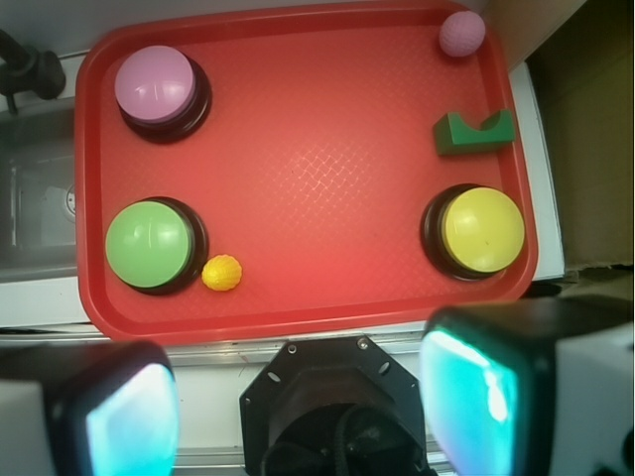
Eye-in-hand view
How far is point [212, 221] from where the picture was taken?
=> 30.3 cm
Quick one: depth of the dimpled pink ball?
=> 28.7 cm
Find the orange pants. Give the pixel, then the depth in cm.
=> no orange pants in this image
please estimate depth for the red tray located at [298, 198]
=> 30.6 cm
How far away does point [55, 104] sit from the point where this was shot?
=> 31.6 cm
Do you have the pink dome button in sight? Reply YES or NO.
=> YES
dist point [477, 68] to the green notched block located at [472, 133]?
=> 9.1 cm
